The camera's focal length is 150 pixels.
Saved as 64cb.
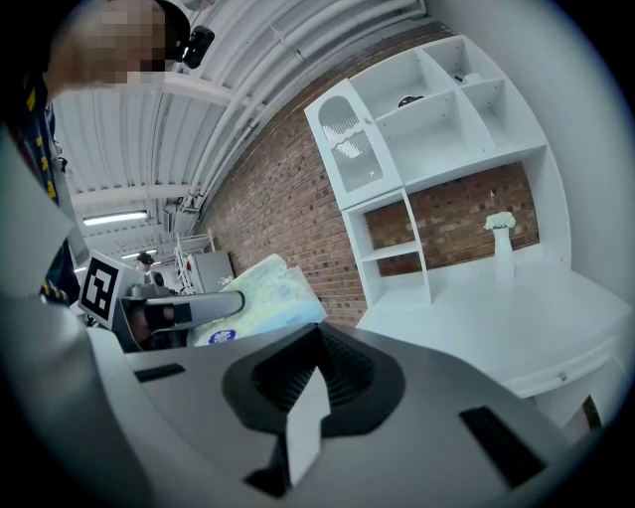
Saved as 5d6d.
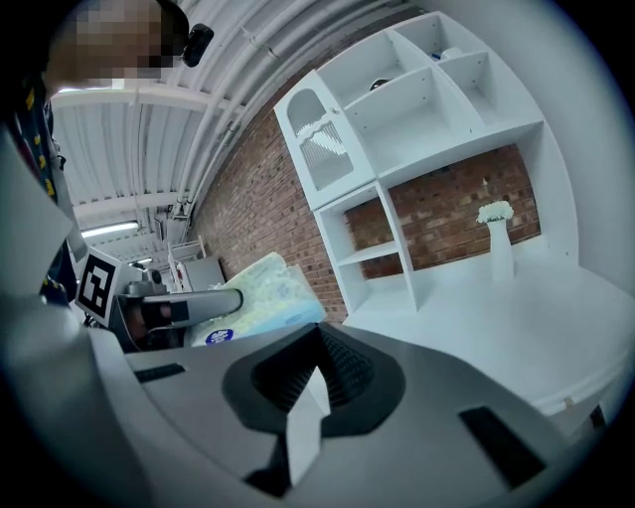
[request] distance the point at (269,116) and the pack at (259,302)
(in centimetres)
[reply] 160.3 cm
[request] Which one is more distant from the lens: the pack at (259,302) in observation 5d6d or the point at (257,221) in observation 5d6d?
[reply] the point at (257,221) in observation 5d6d
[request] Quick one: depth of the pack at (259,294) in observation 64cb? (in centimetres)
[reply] 16.5 cm
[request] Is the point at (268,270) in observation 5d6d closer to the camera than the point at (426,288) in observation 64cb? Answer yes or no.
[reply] yes
